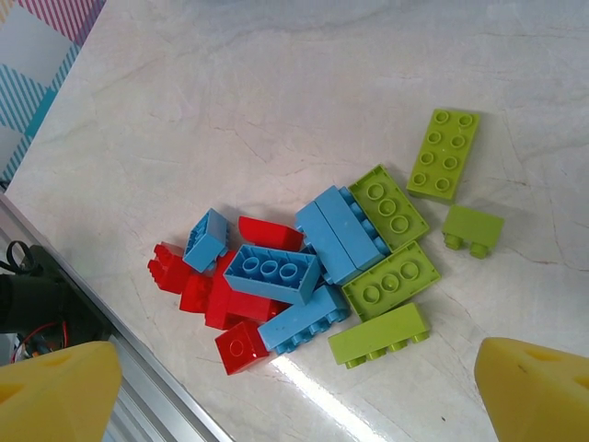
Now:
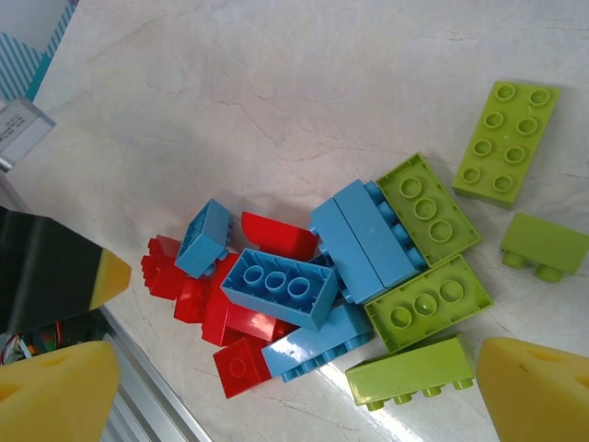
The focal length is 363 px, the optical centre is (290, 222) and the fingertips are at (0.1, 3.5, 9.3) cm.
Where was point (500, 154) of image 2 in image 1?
[440, 163]
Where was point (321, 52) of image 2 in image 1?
[301, 87]
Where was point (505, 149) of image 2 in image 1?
[443, 159]
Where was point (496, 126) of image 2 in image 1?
[436, 142]
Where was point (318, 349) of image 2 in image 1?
[305, 322]
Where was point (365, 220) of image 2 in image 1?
[340, 217]
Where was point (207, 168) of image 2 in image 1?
[205, 183]
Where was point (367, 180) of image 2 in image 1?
[341, 186]
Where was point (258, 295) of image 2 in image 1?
[255, 278]
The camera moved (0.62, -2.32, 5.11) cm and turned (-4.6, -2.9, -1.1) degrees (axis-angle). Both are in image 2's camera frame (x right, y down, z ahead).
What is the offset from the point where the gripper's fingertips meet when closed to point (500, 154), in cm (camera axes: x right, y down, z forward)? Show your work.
Match in image 1: (440, 163)
Lens distortion: small
Without the rotation = (440, 163) rotated by (4.6, 2.9, 1.1) degrees = (466, 134)
Disparity in x = 466 - 500 = -34 px
Pixels from centre = 466 - 290 = 176 px
Depth = (focal length * move right - pixels from centre * move ahead) / disparity = (363 * 0.62 - 176 * 5.11) / (-34) = (225.06 - 899.36) / (-34) = -674.3 / (-34) = 19.8 cm
Right of the camera = (x - centre x) * depth / focal length = (500 - 290) * 19.8 / 363 = 11.5 cm
Down from the camera = (y - centre y) * depth / focal length = (154 - 222) * 19.8 / 363 = -3.7 cm
Offset = (right, down, depth) - fingertips = (11.5, -3.7, 19.8) - (0.1, 3.5, 9.3) = (11.4, -7.2, 10.5) cm
If I closed now, would that point be between the fingertips? no
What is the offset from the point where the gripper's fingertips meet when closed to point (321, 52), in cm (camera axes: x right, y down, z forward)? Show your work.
Match in image 1: (301, 87)
Lens distortion: small
Without the rotation = (301, 87) rotated by (4.6, 2.9, 1.1) degrees = (323, 53)
Disparity in x = 323 - 321 = 2 px, too small to triangulate
Depth ≈ 28.3 cm
Right of the camera = (x - centre x) * depth / focal length = (321 - 290) * 28.3 / 363 = 2.4 cm
Down from the camera = (y - centre y) * depth / focal length = (52 - 222) * 28.3 / 363 = -13.3 cm
Offset = (right, down, depth) - fingertips = (2.4, -13.3, 28.3) - (0.1, 3.5, 9.3) = (2.3, -16.8, 19.0) cm
If I closed now, would that point be between the fingertips? no
